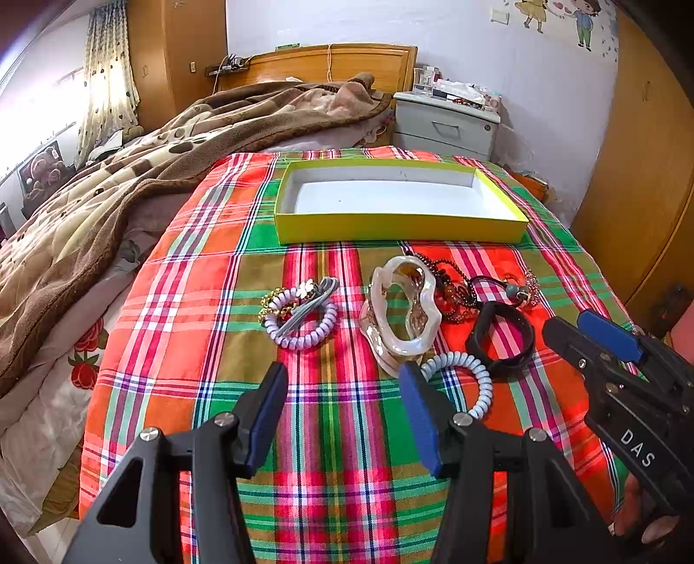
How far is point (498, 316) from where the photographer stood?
19.9 centimetres

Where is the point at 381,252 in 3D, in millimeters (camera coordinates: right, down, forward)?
(36, -43, 245)

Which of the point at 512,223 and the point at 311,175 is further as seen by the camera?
the point at 311,175

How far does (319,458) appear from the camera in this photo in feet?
0.432

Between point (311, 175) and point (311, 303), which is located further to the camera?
point (311, 175)

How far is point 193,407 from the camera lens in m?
0.144

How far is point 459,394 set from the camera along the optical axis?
15.5 centimetres

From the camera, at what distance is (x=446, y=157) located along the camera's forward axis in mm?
443

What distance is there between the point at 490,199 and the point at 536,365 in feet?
0.820

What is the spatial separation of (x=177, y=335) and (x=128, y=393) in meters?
0.065

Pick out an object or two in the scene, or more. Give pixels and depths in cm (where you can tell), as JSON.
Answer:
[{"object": "pale coil tie", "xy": [473, 382]}, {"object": "plaid cloth", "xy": [330, 490], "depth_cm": 11.9}]

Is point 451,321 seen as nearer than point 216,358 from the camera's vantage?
No

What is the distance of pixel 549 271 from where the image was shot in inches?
9.47

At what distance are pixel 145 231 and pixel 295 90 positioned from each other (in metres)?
1.004

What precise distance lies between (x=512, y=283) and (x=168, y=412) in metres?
0.297

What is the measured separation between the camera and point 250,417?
3.09 inches

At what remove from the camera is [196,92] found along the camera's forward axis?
4.171 ft

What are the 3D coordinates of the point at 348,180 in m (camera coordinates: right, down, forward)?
(0.008, -0.166, 0.352)
